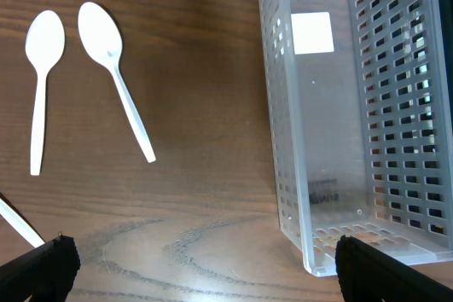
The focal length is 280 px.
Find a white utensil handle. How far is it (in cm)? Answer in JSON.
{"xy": [134, 118], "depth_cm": 28.8}
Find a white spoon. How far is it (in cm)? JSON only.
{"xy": [97, 29], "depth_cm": 28.4}
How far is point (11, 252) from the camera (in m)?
0.275
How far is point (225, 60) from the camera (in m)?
0.298
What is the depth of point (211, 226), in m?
0.293
